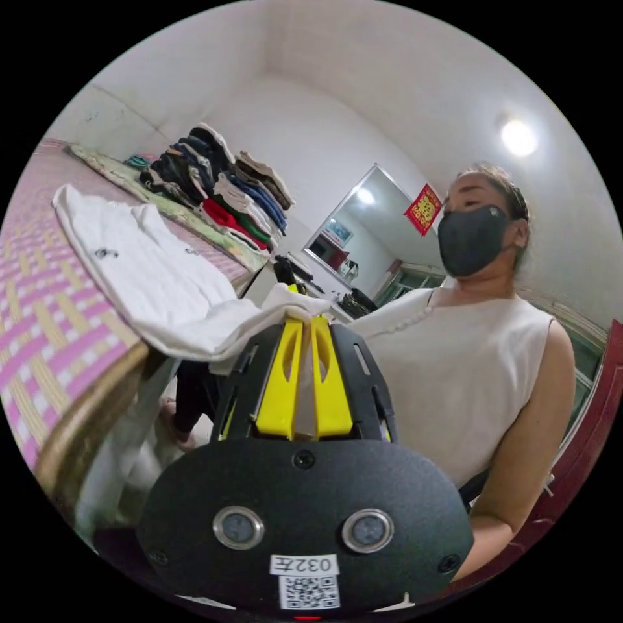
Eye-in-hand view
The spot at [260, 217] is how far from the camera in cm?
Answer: 73.5 cm
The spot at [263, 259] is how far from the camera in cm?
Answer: 104.5 cm
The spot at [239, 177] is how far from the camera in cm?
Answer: 60.1 cm
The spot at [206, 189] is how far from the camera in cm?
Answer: 75.9 cm
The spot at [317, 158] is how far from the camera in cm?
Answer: 139.9 cm
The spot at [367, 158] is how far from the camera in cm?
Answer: 144.1 cm
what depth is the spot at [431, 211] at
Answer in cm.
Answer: 165.4 cm
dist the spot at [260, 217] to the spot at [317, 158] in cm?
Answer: 133.9 cm
